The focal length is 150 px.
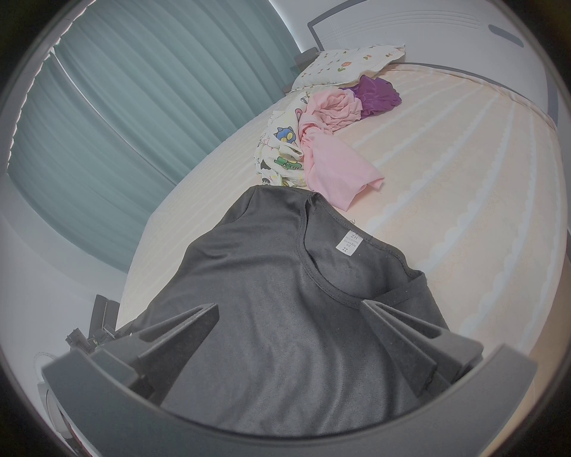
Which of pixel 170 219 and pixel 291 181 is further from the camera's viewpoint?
pixel 170 219

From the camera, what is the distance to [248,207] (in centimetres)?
29.3

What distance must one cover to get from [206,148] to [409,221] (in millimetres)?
1545

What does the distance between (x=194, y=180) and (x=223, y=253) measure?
0.696 meters

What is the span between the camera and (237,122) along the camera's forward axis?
1176 mm

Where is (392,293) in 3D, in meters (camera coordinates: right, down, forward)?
(0.099, 0.059, 0.118)

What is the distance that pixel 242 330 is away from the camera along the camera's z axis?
0.576 ft

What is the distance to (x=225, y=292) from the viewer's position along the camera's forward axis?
0.219m

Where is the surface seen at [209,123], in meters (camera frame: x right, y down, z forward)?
(-0.654, -0.913, 1.086)

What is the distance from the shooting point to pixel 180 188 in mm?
879

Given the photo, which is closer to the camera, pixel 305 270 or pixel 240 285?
pixel 305 270

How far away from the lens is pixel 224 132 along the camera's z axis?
1.186m

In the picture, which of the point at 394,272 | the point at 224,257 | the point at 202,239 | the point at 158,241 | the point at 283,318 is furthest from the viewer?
the point at 158,241

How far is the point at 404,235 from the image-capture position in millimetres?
147

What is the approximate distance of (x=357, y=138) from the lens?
0.273 meters

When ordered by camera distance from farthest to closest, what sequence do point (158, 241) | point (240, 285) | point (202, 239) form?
point (158, 241), point (202, 239), point (240, 285)

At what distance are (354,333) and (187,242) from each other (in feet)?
1.432

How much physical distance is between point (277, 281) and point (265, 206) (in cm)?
13.7

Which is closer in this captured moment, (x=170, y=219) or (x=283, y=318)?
(x=283, y=318)

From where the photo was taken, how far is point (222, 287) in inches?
8.92

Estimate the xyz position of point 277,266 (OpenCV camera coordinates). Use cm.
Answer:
(-1.1, 5.0, 20.2)

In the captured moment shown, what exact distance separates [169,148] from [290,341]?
1.620 m

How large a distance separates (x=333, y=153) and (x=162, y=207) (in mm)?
1199
